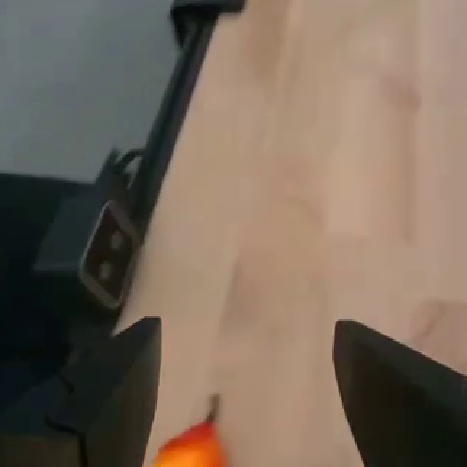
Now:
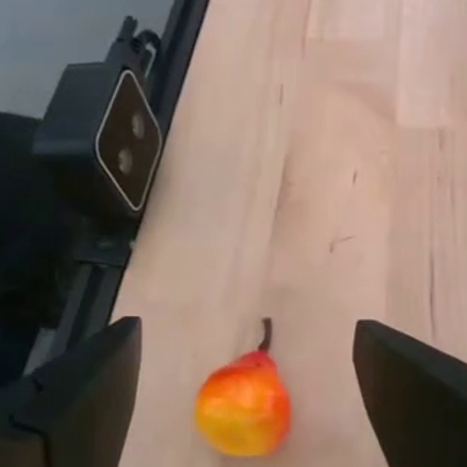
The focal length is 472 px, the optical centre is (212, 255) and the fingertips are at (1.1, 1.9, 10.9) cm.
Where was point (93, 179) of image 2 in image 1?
[80, 288]
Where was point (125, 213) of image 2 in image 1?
[105, 311]
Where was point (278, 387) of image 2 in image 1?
[213, 454]
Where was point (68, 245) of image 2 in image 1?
[66, 328]
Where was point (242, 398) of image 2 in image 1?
[187, 463]
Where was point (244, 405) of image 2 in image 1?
out of view
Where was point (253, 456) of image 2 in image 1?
out of view
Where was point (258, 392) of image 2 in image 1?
[200, 458]
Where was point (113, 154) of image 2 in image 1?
[96, 266]
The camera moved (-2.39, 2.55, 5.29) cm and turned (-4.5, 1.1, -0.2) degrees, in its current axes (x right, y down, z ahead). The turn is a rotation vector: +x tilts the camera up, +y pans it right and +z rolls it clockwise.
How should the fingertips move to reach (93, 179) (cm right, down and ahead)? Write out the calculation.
In image 1: (80, 288)
Lens distortion: small
Without the rotation = (80, 288) rotated by (4.5, -1.1, 0.2) degrees = (70, 250)
Disparity in y = 250 - 179 = 71 px
Pixels from centre = 250 - 255 = -5 px
Depth = (focal length · move down - pixels from centre · move ahead) / disparity = (472 · 2.55 - (-5) · 5.29) / 71 = (1203.6 - (-26.45)) / 71 = 1230.05 / 71 = 17.3 cm
Right of the camera = (x - centre x) · depth / focal length = (93 - 212) · 17.3 / 472 = -4.4 cm
Down from the camera = (y - centre y) · depth / focal length = (179 - 255) · 17.3 / 472 = -2.8 cm
From the fingertips = (right, down, depth) - fingertips = (-4.4, -2.8, 17.3) - (1.1, 1.9, 10.9) = (-5.5, -4.7, 6.4) cm
Between the fingers? no
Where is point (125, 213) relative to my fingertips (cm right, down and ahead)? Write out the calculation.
In image 1: (105, 311)
Lens distortion: small
Without the rotation = (105, 311) rotated by (4.5, -1.1, 0.2) degrees = (96, 273)
Disparity in y = 273 - 213 = 60 px
Pixels from centre = 273 - 255 = 18 px
Depth = (focal length · move down - pixels from centre · move ahead) / disparity = (472 · 2.55 - 18 · 5.29) / 60 = (1203.6 - 95.22) / 60 = 1108.38 / 60 = 18.5 cm
Right of the camera = (x - centre x) · depth / focal length = (125 - 212) · 18.5 / 472 = -3.4 cm
Down from the camera = (y - centre y) · depth / focal length = (213 - 255) · 18.5 / 472 = -1.6 cm
From the fingertips = (right, down, depth) - fingertips = (-3.4, -1.6, 18.5) - (1.1, 1.9, 10.9) = (-4.5, -3.5, 7.6) cm
Between the fingers? no
